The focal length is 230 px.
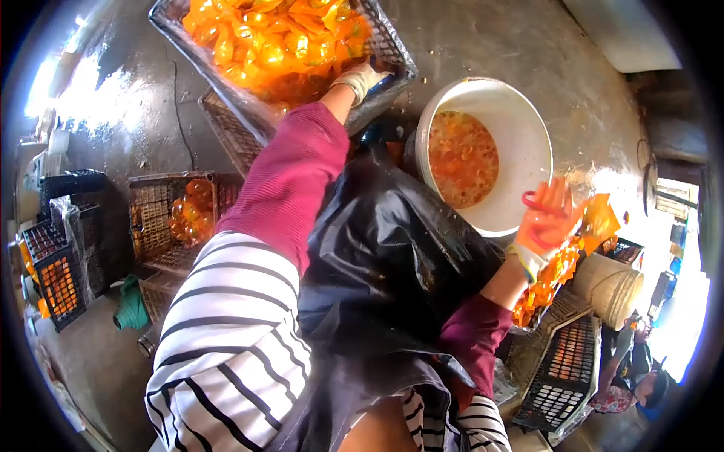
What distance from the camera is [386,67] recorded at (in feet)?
1.34

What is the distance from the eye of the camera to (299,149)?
0.760 ft

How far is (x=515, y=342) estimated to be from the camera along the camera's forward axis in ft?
2.76

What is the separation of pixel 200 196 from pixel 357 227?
0.63 m

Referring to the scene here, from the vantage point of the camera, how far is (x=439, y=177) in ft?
1.93

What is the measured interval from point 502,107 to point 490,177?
21.6 cm

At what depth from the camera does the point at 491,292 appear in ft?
0.97

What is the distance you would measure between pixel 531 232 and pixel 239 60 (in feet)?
1.88

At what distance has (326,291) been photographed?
34.0 cm

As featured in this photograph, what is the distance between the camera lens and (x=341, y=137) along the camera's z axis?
0.933 ft

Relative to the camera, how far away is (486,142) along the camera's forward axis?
1.857 feet

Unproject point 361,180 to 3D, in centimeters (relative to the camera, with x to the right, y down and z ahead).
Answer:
(-0.2, -5.2, 30.4)

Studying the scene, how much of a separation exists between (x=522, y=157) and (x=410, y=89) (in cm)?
41.8

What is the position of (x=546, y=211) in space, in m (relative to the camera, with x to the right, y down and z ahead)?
(0.320, -0.015, 0.313)

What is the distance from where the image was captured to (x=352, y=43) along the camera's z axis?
38.5cm

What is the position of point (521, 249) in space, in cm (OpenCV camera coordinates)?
(22.9, 4.2, 27.9)

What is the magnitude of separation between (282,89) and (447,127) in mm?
428
